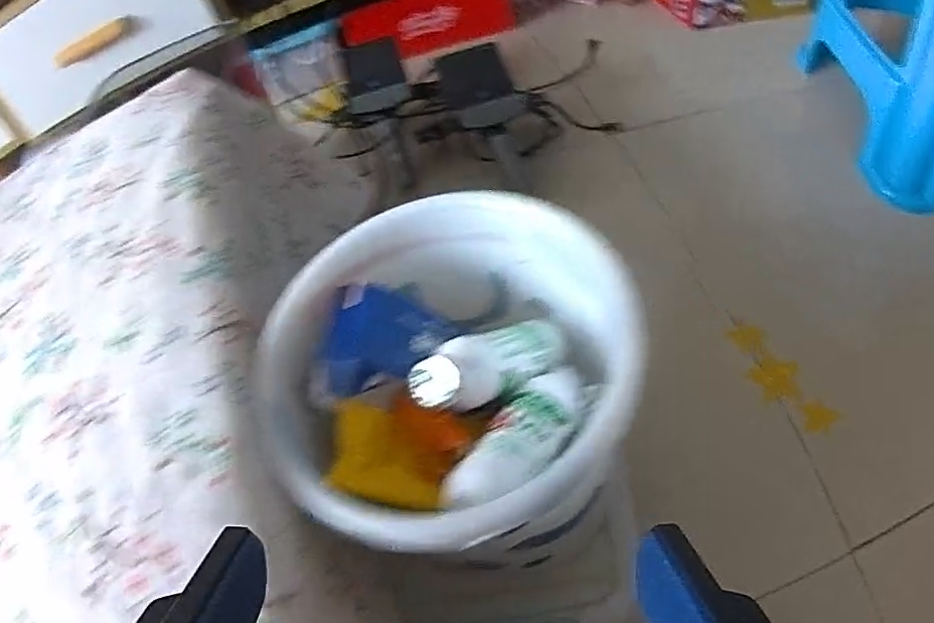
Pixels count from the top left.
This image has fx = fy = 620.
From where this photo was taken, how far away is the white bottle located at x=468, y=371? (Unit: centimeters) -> 31.3 cm
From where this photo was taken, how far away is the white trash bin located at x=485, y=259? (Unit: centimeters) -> 36.3 cm
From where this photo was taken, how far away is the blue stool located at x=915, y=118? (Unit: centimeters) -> 54.5 cm
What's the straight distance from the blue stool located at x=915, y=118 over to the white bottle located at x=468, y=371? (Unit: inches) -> 26.4 in
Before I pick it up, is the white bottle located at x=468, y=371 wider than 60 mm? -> no
